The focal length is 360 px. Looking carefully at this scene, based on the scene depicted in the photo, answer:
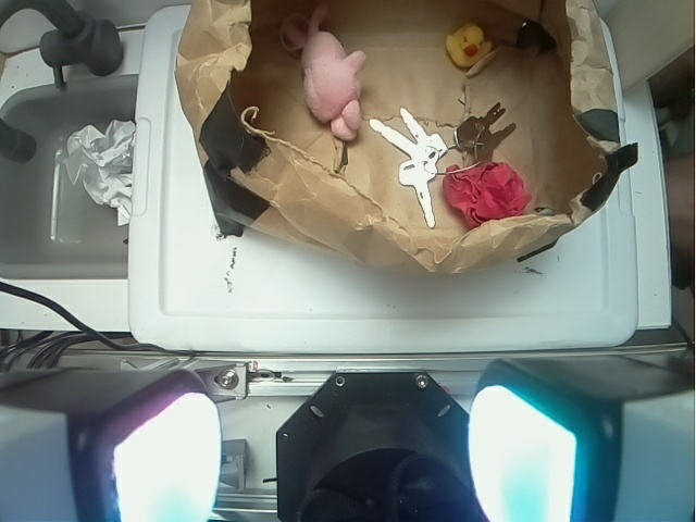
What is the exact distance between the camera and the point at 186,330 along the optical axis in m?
0.28

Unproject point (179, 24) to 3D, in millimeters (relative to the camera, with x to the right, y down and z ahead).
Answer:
(-132, -212, 299)

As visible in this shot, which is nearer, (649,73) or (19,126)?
(649,73)

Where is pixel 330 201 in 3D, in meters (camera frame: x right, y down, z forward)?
(0.000, -0.031, 0.171)

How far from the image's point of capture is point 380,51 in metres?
0.29

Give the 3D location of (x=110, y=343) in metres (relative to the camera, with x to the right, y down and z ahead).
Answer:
(-0.184, 0.064, 0.291)

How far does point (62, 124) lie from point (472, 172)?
1.181ft

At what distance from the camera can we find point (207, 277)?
0.944 feet

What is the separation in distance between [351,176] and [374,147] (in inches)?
1.22

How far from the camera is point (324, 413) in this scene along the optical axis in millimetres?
224

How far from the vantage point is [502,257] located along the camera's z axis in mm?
180

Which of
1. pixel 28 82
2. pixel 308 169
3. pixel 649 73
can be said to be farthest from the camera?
pixel 28 82

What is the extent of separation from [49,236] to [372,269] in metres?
0.28

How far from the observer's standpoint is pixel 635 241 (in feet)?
0.92

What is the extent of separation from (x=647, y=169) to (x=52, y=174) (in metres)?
0.53

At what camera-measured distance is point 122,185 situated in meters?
0.30

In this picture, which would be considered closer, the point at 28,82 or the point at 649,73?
the point at 649,73

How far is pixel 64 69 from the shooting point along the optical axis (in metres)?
0.30

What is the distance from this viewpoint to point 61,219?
30.4cm

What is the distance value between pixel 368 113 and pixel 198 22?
0.15 m

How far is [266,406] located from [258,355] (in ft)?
0.13

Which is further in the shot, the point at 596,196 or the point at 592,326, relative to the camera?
the point at 592,326

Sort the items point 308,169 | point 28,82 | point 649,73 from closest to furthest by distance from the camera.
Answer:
point 308,169, point 649,73, point 28,82
